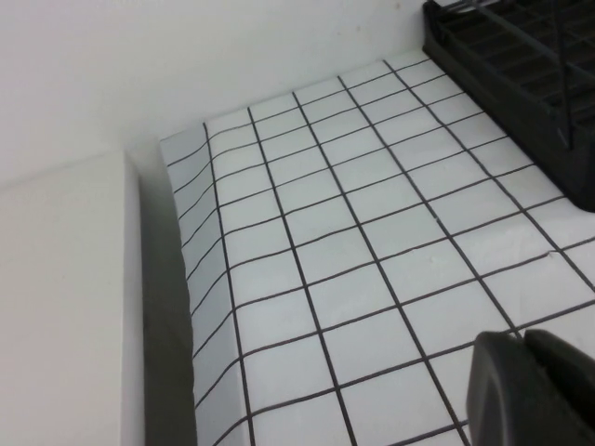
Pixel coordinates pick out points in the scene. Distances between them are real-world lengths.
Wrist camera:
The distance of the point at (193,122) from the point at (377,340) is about 40.5 centimeters.
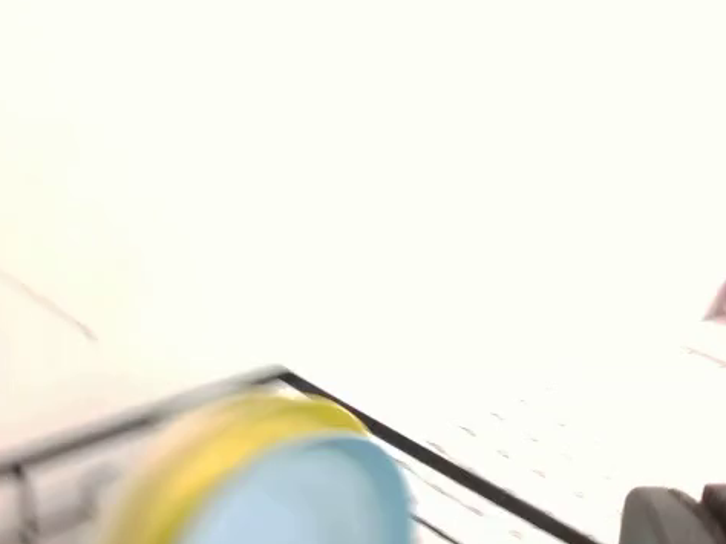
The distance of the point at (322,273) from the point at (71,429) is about 21.3 centimeters.
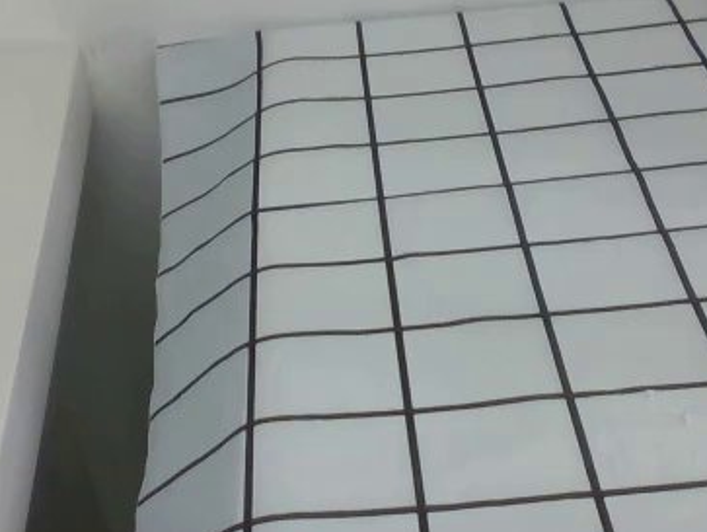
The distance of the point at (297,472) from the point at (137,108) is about 35.9 centimeters.
